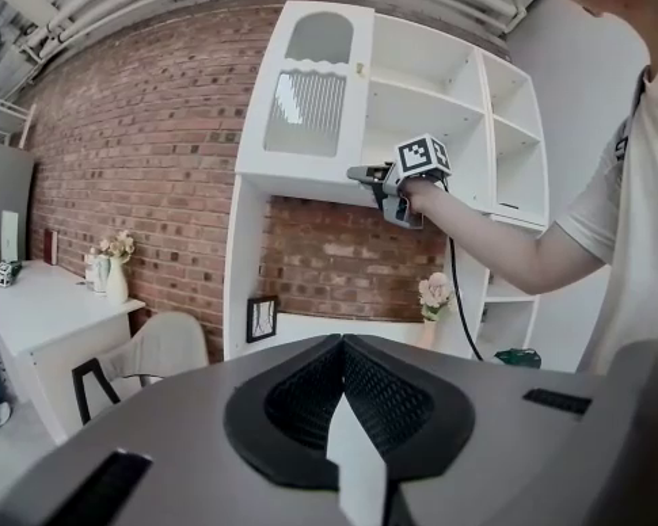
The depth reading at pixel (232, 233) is 466mm.
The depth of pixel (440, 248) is 802mm.
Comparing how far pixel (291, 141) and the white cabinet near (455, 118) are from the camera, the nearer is pixel (291, 141).
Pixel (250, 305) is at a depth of 639mm.
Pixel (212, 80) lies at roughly 664mm from the camera.
